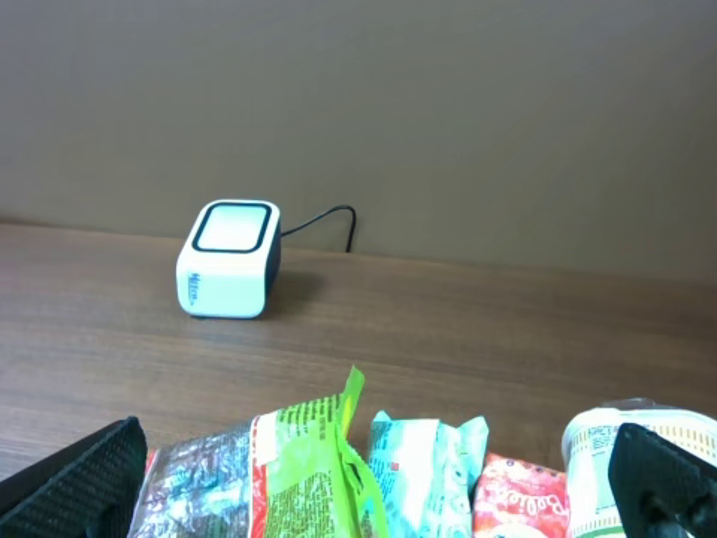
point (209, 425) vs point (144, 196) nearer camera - point (209, 425)
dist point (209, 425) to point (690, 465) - 33.9cm
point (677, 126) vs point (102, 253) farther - point (102, 253)
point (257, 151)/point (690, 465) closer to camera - point (690, 465)
